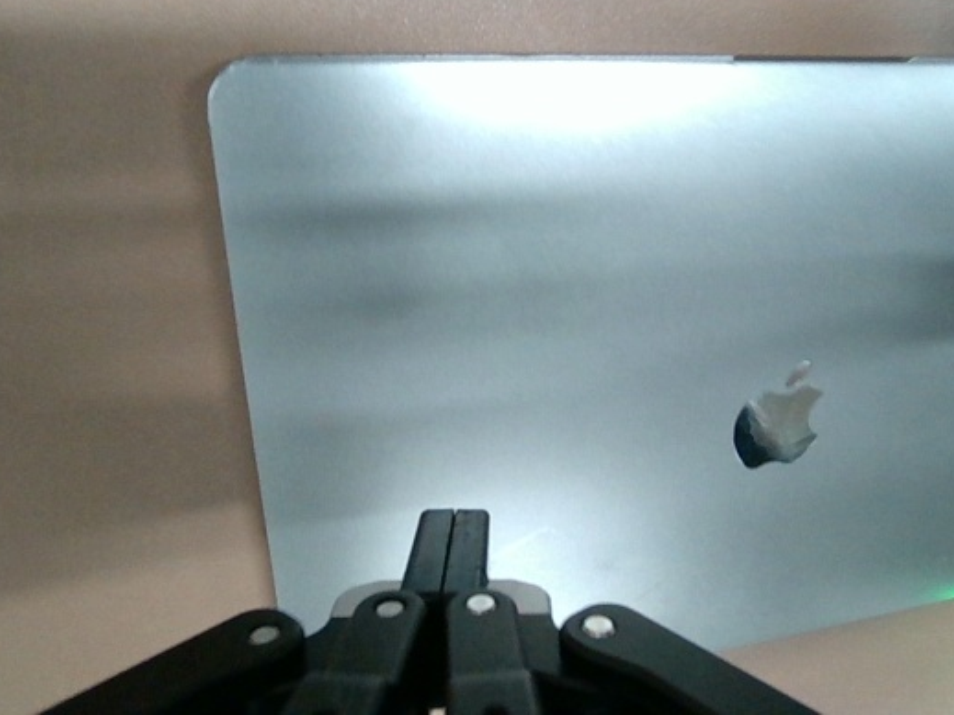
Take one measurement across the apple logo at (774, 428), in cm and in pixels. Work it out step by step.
Real span ≈ 3.5 cm
Opposite edges: (737, 455), (823, 395)
Span in pixels = √((823 − 737)² + (455 − 395)²) = 105 px
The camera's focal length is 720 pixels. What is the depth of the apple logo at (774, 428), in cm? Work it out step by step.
Depth = focal length × real span ÷ span in pixels = 720 × 3.5 ÷ 105 = 24.0 cm
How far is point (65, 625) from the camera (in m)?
0.199
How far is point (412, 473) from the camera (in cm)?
20.8
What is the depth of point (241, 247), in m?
0.169
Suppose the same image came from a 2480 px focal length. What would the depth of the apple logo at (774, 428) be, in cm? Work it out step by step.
Depth = focal length × real span ÷ span in pixels = 2480 × 3.5 ÷ 105 = 82.7 cm
